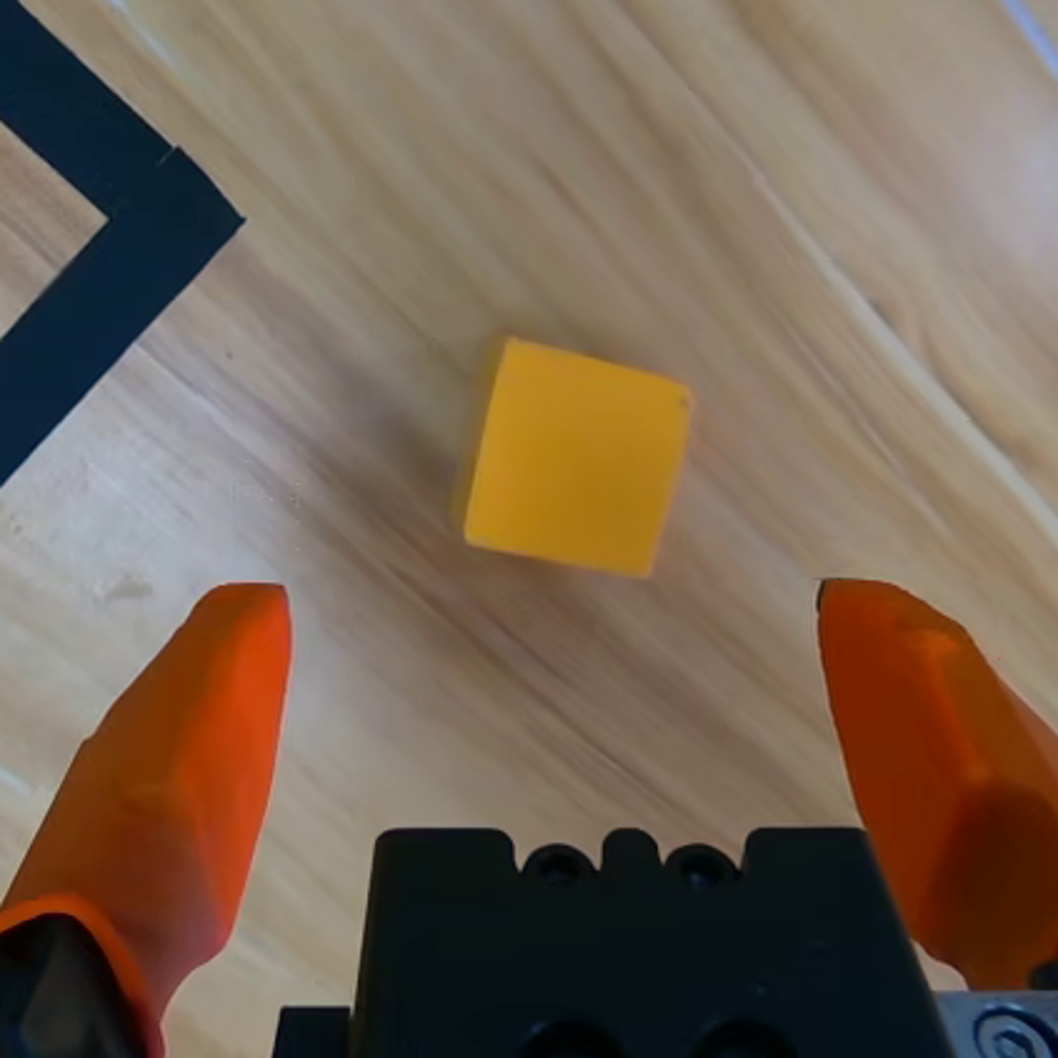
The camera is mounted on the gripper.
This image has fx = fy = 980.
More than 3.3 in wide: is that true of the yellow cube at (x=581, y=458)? No.
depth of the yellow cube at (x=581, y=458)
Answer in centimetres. 18.6 cm or so.
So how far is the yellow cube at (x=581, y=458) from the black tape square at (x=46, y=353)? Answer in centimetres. Roughly 11.6 cm.
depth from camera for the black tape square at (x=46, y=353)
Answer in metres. About 0.206 m.
